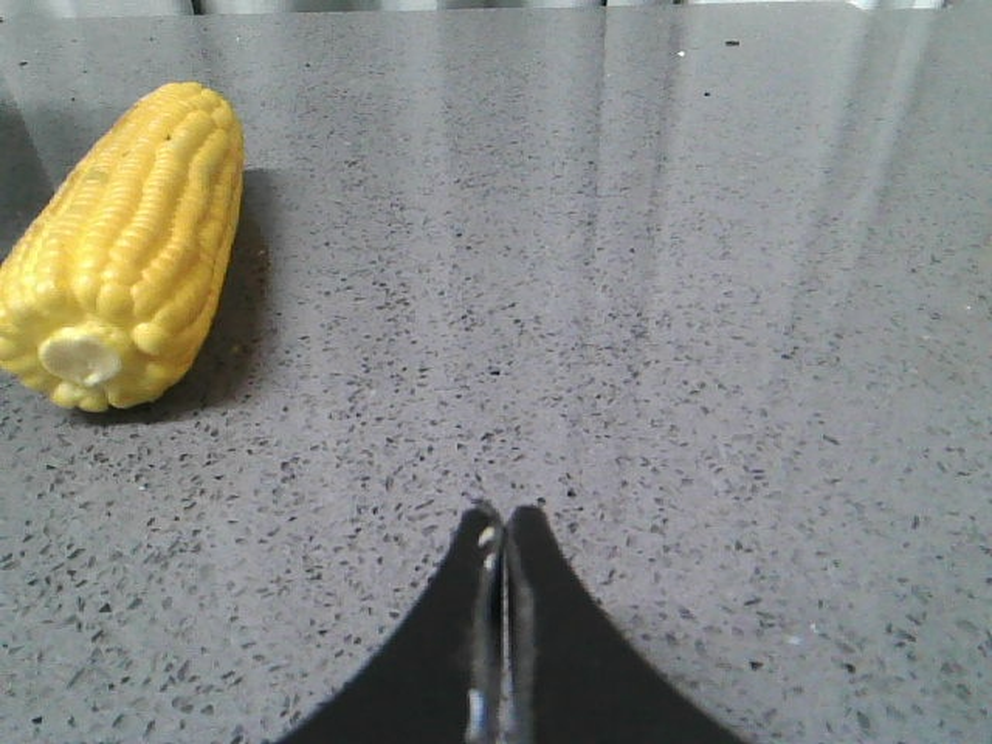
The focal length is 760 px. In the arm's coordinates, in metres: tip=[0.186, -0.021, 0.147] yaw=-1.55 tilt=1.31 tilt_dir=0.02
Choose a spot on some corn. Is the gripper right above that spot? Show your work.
Corn: pixel (112, 279)
Spot straight below the gripper: (514, 702)
Error right in the image ≈ -0.090 m
Error up in the image ≈ 0.081 m
Image right, in the arm's axes = (cos(yaw), sin(yaw)) = (cos(-1.55), sin(-1.55)) = (0.021, -1.000)
Image up, in the arm's axes = (-sin(yaw), cos(yaw)) = (1.000, 0.021)
Move = error right × image right + error up × image up = -0.090 × (0.021, -1.000) + 0.081 × (1.000, 0.021) = (0.079, 0.092) m
Goal = tip + move = (0.186, -0.021) + (0.079, 0.092) = (0.265, 0.071) m
Distance to move = √(0.079² + 0.092²) = 0.121 m
Lined up (within 0.02 m)? 0.121 ≥ 0.02, so no
